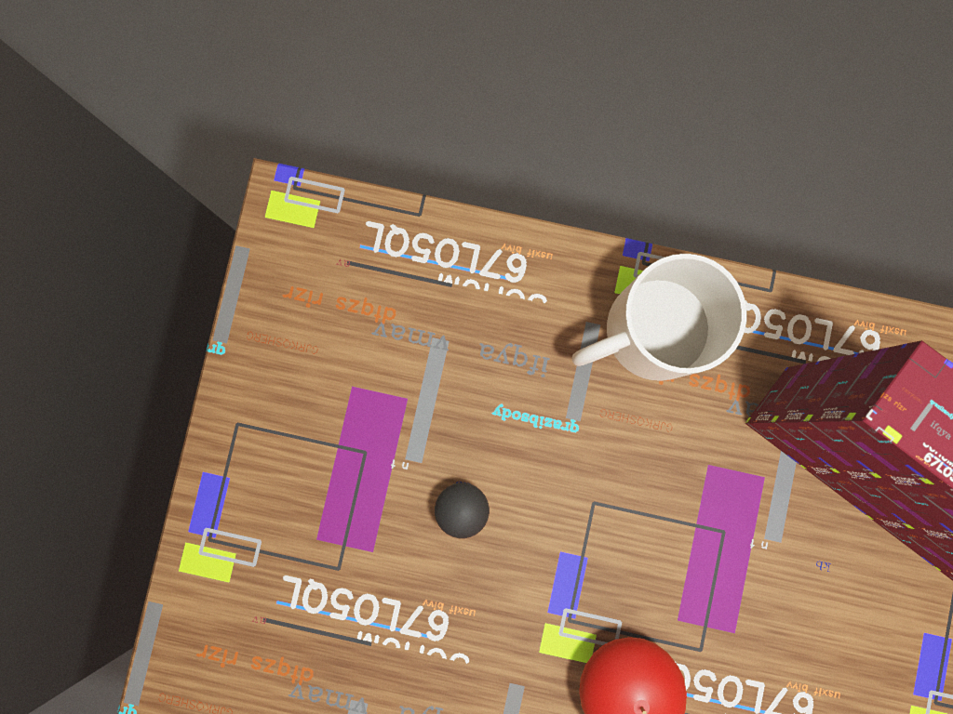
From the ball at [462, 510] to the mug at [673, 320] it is 21.3 cm.
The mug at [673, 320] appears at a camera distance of 66.2 cm.
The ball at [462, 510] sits 61.6 cm from the camera.
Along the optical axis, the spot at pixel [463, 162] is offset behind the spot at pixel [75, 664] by 52.3 cm.
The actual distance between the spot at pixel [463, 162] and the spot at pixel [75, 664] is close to 90.6 cm.
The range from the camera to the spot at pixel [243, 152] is 142.4 cm.
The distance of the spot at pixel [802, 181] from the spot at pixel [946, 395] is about 104.7 cm.
